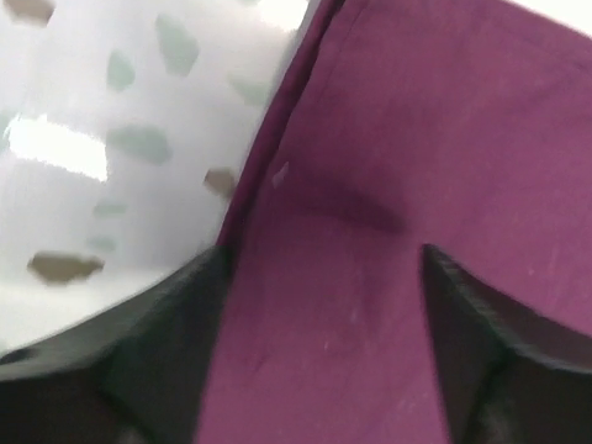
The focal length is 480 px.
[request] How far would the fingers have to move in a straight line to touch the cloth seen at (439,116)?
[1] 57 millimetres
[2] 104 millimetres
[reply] 1
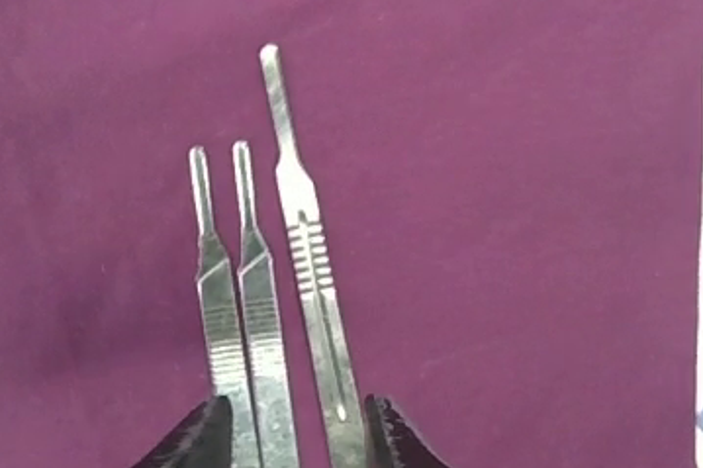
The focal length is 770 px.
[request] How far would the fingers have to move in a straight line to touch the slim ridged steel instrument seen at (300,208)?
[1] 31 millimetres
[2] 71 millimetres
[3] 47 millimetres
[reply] 2
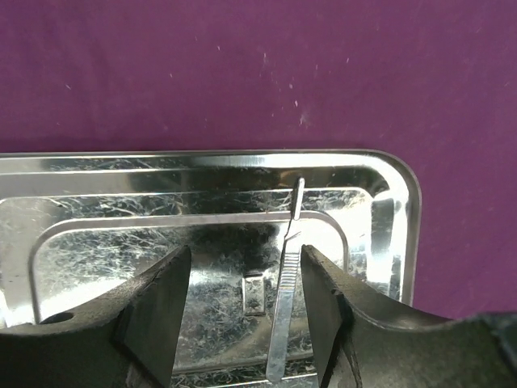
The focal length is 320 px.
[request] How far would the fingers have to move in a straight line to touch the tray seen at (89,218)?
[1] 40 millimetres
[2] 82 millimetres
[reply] 2
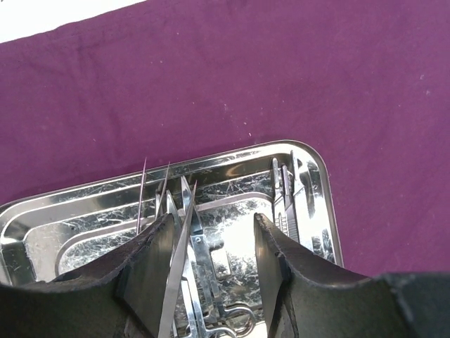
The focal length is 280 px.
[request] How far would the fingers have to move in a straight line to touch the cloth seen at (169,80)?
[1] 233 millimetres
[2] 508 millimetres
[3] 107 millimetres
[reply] 3
